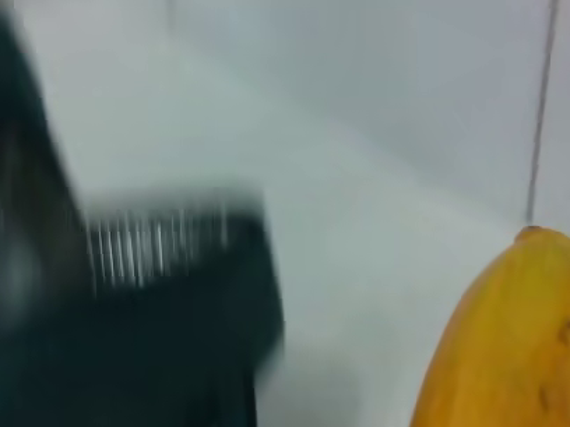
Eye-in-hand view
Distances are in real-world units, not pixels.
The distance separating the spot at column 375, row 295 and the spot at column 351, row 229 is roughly 5.8 cm.
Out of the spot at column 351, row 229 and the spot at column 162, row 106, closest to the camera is the spot at column 351, row 229.
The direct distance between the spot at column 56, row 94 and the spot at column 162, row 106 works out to 9.8 cm.
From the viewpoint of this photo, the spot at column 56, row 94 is 68.0 cm away.
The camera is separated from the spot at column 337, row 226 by 53.0 cm.
